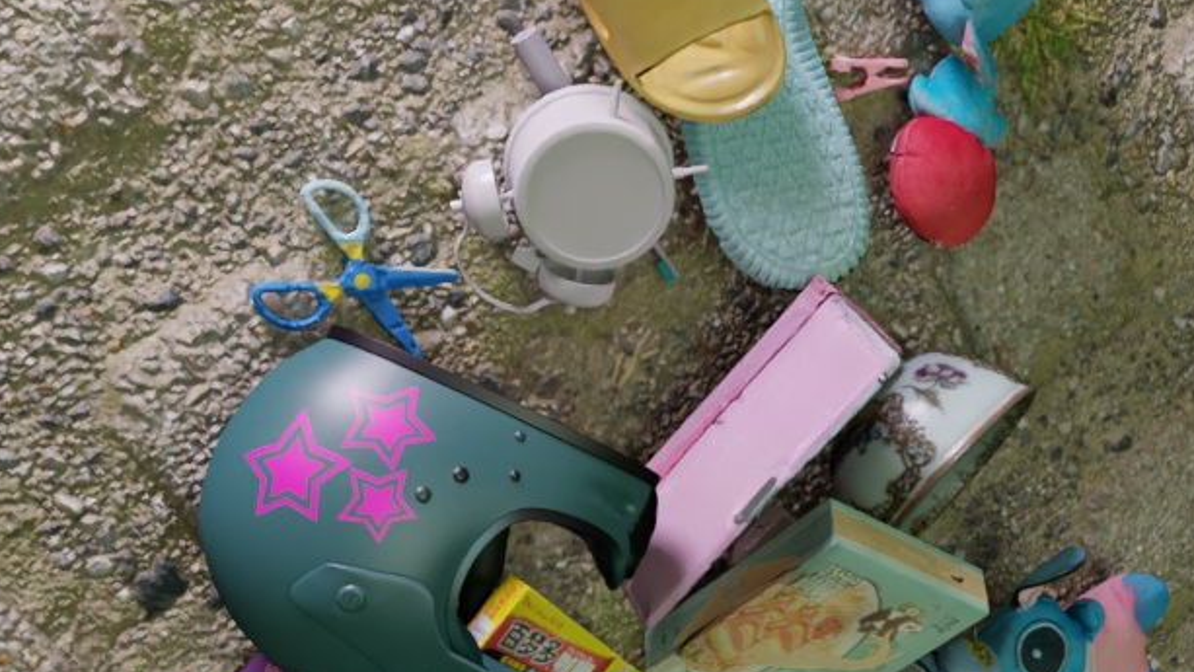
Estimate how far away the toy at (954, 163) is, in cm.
122.6
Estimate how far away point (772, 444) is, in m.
1.09
